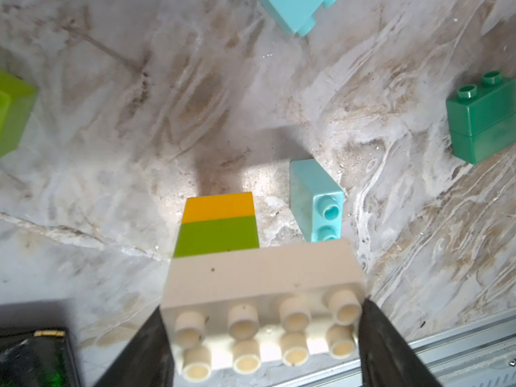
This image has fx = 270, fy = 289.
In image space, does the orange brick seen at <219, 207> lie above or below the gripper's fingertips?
Above.
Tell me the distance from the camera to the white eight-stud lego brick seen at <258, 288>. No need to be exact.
8cm.
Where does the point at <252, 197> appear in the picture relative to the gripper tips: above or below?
Above.
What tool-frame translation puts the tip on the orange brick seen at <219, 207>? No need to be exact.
Left 2cm, up 2cm, forward 4cm.
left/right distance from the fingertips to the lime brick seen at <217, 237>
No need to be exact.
Left 2cm.
